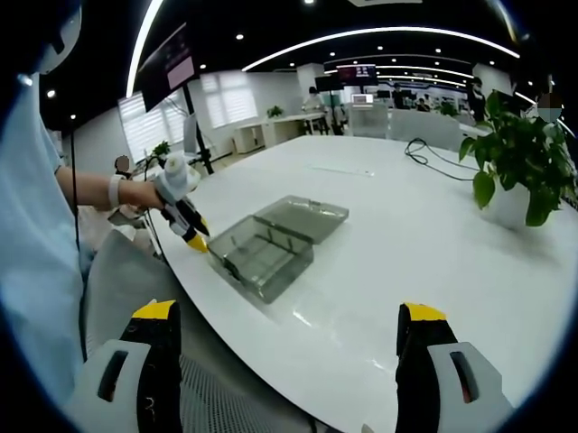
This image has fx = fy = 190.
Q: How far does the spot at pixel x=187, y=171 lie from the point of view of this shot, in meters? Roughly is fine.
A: 0.30 m
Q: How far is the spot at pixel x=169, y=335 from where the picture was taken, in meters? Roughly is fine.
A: 0.07 m
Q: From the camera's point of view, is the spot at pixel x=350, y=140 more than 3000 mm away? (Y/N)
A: N
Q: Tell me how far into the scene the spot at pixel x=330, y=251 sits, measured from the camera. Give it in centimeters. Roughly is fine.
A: 32 cm
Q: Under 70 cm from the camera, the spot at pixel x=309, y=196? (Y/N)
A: Y
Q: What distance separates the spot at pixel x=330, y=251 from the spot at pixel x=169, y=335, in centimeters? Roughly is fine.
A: 29 cm
